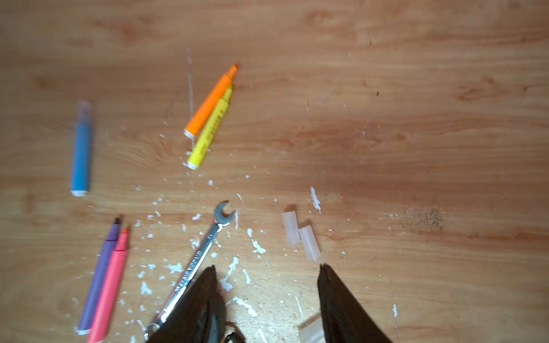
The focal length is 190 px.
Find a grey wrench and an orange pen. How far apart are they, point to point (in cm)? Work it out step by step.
Grey wrench: at (222, 220), depth ≈ 24.2 cm
Orange pen: at (195, 125), depth ≈ 26.5 cm
Gap in the image plane ≈ 12.4 cm
Depth gap = 26.5 − 24.2 = 2.3 cm
Total distance = √(gap in the image plane² + depth gap²) = √(12.4² + 2.3²) = 12.6 cm
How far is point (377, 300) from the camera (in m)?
0.214
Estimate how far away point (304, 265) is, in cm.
22.8
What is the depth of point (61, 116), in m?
0.302
